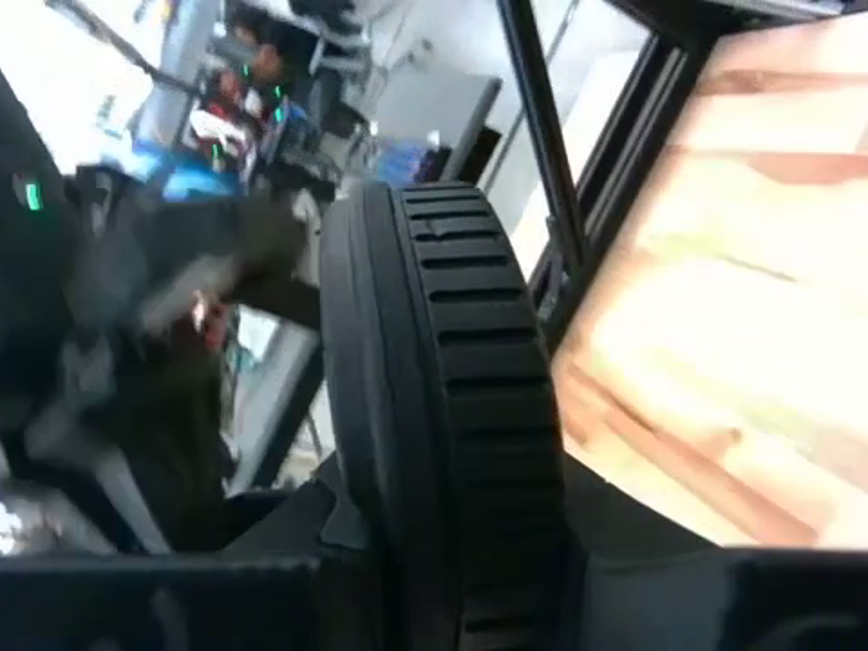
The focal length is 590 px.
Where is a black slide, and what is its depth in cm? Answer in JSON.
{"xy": [476, 572], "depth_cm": 6.2}
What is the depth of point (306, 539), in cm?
6.1
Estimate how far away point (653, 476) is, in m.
0.40
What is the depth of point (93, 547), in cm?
15.2
